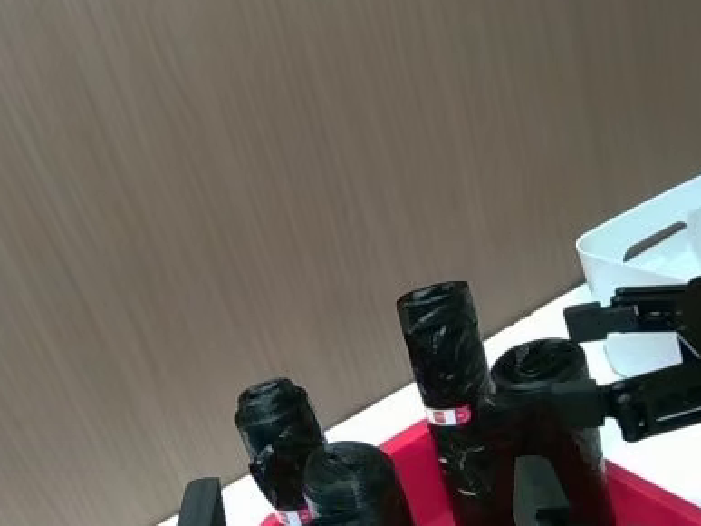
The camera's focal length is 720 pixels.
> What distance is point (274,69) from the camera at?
55.4 cm
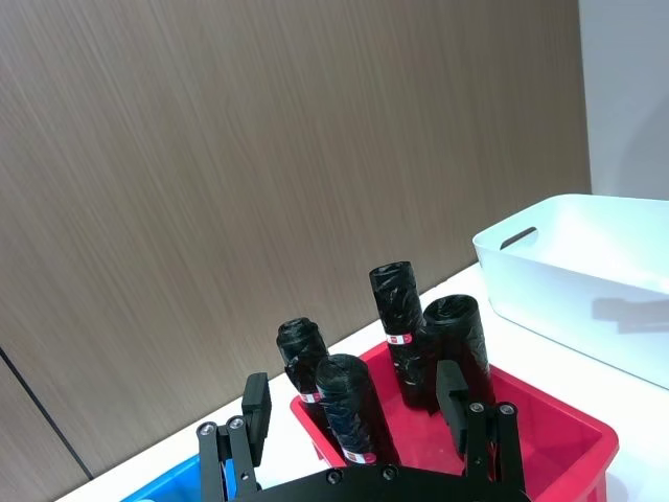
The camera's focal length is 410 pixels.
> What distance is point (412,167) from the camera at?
64.7 cm
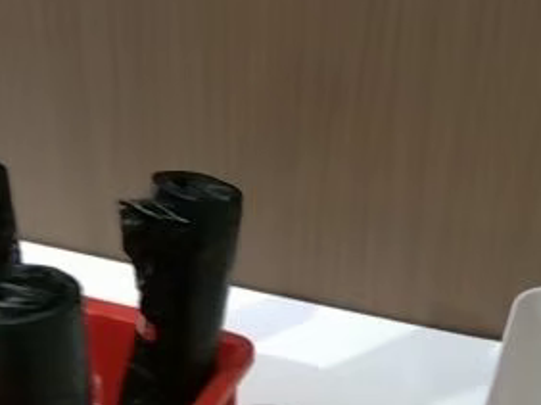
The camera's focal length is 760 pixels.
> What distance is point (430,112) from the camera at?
49.3 cm
